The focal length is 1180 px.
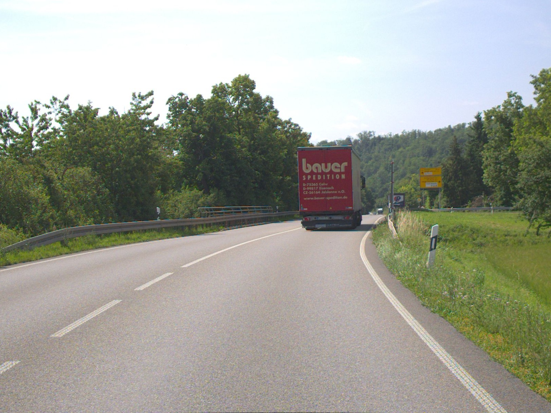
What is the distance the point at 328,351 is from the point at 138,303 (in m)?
5.30

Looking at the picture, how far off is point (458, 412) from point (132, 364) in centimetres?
331

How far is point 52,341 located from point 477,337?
436cm

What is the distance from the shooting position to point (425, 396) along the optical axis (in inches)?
345

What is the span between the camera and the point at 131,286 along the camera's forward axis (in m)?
18.7

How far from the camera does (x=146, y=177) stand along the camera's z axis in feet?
184

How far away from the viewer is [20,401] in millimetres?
8422

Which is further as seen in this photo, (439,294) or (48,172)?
(48,172)

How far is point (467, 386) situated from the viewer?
30.0 ft

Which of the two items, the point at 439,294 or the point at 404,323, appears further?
the point at 439,294

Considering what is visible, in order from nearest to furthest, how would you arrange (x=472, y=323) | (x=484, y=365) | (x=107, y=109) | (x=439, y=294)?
(x=484, y=365)
(x=472, y=323)
(x=439, y=294)
(x=107, y=109)

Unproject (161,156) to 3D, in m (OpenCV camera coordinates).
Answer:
(-5.46, -2.40, 56.50)

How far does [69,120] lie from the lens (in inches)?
2254

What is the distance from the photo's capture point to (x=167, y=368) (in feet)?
32.8

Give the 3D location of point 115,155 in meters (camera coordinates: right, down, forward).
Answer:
(-7.56, -2.40, 55.87)

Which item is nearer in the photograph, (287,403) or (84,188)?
(287,403)

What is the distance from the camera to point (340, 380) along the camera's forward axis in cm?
944

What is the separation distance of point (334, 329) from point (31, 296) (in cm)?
593

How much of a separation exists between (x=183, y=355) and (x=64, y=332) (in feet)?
6.96

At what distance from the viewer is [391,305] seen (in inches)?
625

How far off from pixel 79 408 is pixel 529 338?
219 inches

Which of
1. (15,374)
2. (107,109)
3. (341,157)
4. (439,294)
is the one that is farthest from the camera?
(107,109)

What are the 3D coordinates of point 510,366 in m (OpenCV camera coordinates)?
(2.05, 1.38, 10.29)
